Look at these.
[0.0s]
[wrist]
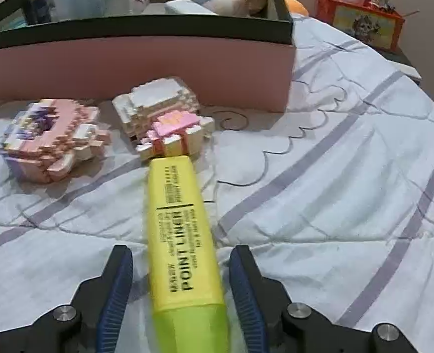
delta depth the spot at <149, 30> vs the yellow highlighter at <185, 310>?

2.5 inches

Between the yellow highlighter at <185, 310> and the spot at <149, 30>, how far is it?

5.7 inches

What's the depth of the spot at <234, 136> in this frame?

6.7 inches

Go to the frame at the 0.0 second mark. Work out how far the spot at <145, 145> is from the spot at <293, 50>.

3.8 inches

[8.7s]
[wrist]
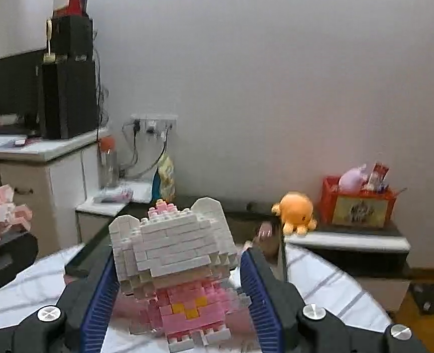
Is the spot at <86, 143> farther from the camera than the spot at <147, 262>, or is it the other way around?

the spot at <86, 143>

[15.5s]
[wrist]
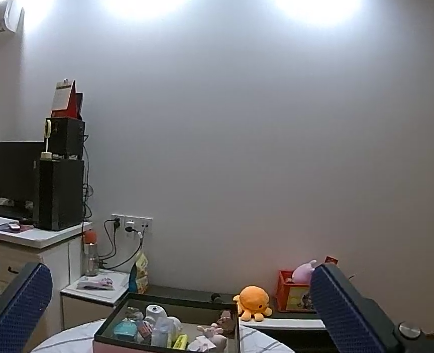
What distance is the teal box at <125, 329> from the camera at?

22.7 inches

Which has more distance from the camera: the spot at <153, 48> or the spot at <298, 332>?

the spot at <153, 48>

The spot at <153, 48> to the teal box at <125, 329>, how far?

61.9 inches

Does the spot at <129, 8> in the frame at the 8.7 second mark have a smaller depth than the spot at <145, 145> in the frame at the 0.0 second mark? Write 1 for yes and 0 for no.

0

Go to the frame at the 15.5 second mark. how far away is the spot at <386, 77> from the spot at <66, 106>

73.1 inches

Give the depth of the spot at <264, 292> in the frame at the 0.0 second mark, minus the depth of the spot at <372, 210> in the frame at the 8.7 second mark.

-45.3 inches

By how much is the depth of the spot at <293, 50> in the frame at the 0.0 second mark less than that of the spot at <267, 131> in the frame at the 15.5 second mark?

59.5 inches

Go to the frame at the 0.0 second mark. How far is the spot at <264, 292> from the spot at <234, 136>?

4.0 inches

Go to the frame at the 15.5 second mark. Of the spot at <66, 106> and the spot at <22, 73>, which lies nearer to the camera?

the spot at <66, 106>

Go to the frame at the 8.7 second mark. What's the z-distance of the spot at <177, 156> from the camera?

60.9 inches

